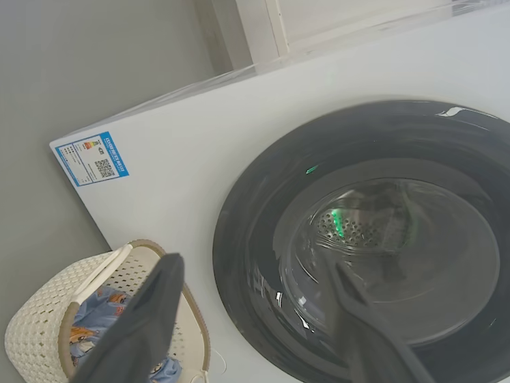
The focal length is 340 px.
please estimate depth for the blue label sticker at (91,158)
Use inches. I'd estimate 18.4 inches.
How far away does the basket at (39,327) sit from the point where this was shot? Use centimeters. About 36.9 centimeters.
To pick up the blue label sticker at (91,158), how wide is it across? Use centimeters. Maybe 6.2 centimeters.
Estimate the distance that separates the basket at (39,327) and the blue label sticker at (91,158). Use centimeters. Close to 22.1 centimeters.
